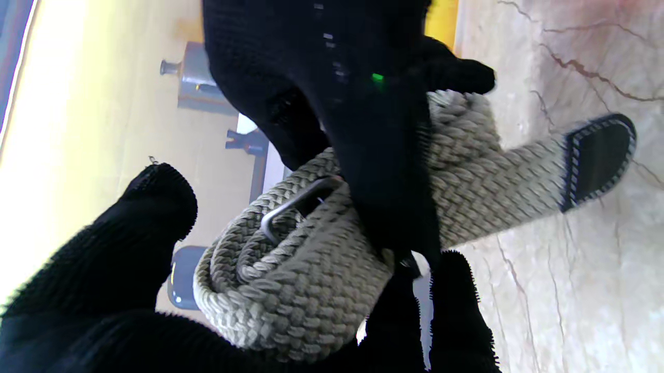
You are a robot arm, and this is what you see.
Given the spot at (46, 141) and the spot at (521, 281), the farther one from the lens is the spot at (46, 141).
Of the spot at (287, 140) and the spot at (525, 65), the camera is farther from the spot at (525, 65).
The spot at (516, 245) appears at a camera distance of 27.7 cm.
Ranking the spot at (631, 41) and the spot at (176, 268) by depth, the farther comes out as the spot at (176, 268).
